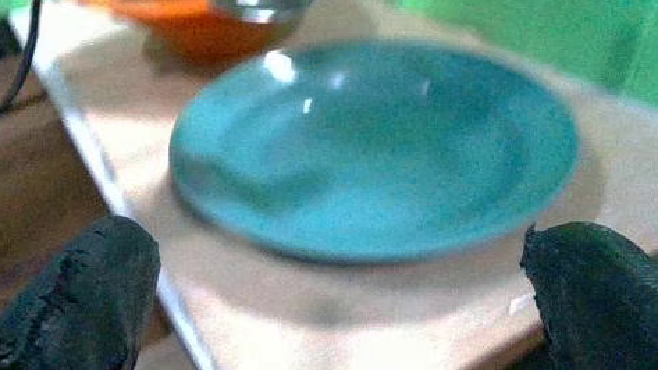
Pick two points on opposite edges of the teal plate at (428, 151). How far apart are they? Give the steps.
True span ≈ 21.7 cm
Opposite edges: (170, 151), (576, 151)
Apparent span = 576 - 170 = 406 px
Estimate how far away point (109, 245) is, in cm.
8.7
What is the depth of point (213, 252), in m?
0.30
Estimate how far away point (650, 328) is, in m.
0.07
